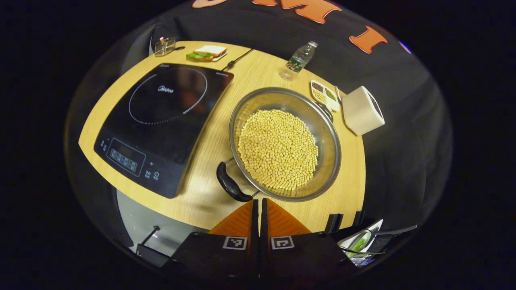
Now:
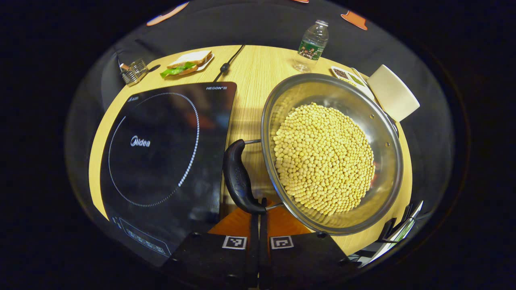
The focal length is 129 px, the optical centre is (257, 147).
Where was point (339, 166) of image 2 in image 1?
[279, 150]
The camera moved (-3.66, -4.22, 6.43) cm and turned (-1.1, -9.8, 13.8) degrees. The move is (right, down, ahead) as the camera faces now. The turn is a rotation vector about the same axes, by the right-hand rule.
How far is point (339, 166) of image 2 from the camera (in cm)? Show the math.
Match in image 1: (279, 150)
Lens distortion: too large to triangulate
Depth ≈ 14.9 cm
